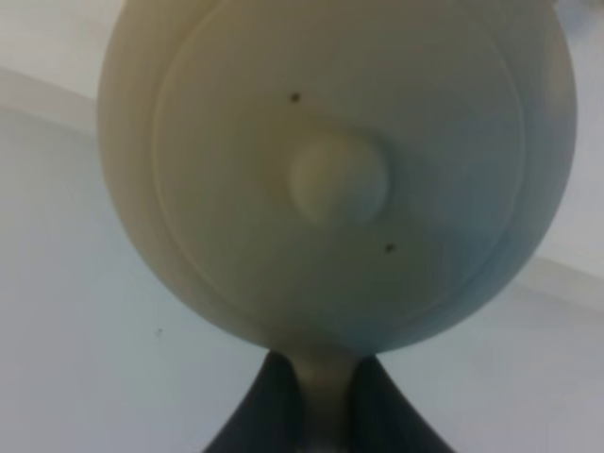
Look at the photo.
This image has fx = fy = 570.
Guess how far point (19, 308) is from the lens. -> 31.8cm
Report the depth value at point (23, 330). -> 32.2cm
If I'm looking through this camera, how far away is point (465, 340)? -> 36.2cm
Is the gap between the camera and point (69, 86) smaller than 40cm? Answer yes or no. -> Yes
